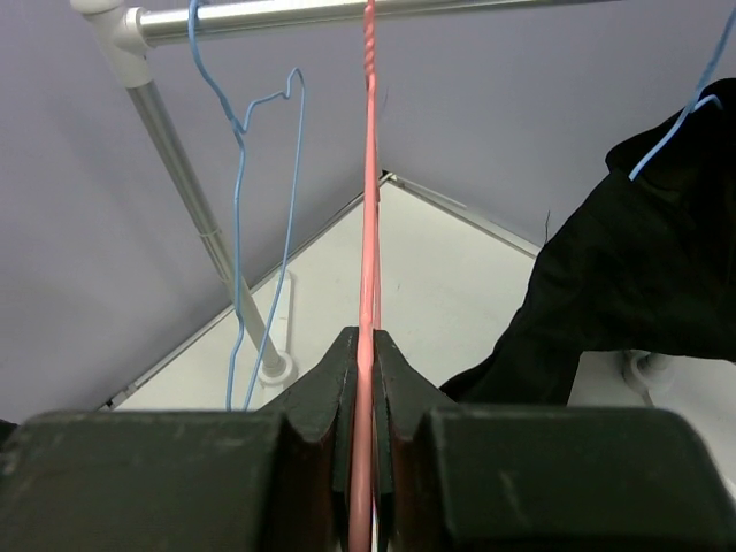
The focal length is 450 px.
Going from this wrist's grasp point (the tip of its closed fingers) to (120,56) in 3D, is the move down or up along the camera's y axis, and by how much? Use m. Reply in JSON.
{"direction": "up", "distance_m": 0.154}

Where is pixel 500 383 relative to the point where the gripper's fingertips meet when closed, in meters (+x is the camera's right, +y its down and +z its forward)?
(0.102, 0.061, 0.183)

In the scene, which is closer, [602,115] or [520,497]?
[520,497]

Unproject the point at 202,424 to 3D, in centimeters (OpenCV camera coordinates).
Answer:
(-1.2, 1.1, 3.3)

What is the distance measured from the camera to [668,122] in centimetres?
37.7

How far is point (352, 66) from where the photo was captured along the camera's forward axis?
0.779 meters

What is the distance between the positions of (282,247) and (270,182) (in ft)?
0.501

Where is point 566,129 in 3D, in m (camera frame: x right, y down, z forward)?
(0.283, -0.205, 0.634)

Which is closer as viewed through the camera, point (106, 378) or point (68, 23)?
point (68, 23)

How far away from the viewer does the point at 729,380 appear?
61.6 centimetres

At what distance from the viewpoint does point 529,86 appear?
63.2cm

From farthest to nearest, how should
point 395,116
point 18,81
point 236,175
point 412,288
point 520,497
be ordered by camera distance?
point 395,116, point 412,288, point 236,175, point 18,81, point 520,497

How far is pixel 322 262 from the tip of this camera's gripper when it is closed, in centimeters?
68.5

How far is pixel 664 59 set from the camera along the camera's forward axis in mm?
497

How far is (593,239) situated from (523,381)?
0.111 metres

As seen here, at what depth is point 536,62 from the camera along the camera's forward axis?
1.978 ft

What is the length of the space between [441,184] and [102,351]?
0.657 metres

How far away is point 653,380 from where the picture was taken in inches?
23.72

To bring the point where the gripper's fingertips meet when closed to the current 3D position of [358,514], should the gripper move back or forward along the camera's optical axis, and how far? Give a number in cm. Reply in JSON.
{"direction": "back", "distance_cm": 6.5}

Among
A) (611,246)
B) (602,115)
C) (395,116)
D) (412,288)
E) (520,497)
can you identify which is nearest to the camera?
(520,497)

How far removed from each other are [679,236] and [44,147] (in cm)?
60.5

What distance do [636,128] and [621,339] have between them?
13.70 inches

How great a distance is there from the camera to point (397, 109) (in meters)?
0.845

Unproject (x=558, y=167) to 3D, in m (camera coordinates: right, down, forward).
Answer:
(0.293, -0.163, 0.685)

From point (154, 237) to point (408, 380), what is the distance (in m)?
0.637

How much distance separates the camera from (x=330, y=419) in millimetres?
74

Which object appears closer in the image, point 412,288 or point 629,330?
point 629,330
